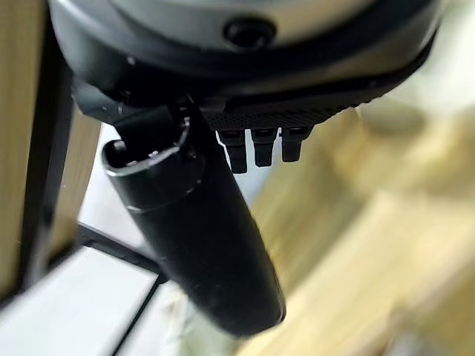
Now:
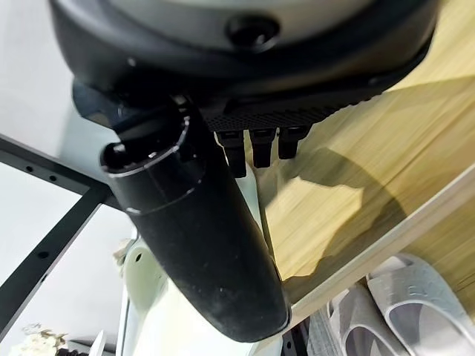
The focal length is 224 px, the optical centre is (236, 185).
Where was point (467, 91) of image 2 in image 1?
[339, 319]
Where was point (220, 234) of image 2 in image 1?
on the gripper
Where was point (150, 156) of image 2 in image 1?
on the gripper
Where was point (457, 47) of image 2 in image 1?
[342, 287]
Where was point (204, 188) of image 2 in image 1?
on the gripper
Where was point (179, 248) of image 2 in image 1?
on the gripper
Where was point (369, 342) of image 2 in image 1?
out of view
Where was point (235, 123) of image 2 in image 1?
on the gripper
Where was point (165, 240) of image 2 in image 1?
on the gripper
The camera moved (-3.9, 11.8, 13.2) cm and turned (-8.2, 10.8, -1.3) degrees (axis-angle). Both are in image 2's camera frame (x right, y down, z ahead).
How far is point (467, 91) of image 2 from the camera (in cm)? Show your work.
Same point in image 1: (339, 319)
Lens distortion: small
With the camera's turn undone = (339, 319) rotated by (8.2, -10.8, 1.3) degrees = (284, 274)
Shift in x = 284 − 467 = -183 px
Pixels from centre = 284 − 236 = 48 px
Depth = (focal length × move right − pixels from centre × move ahead) ÷ shift = (224 × (-3.9) − 48 × 13.2) ÷ (-183) = (-873.6 − 633.6) ÷ (-183) = -1507.2 ÷ (-183) = 8.2 cm
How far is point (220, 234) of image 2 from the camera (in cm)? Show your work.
Same point in image 1: it moves with the camera, so can't triangulate
Estimated depth ≈ 6.7 cm
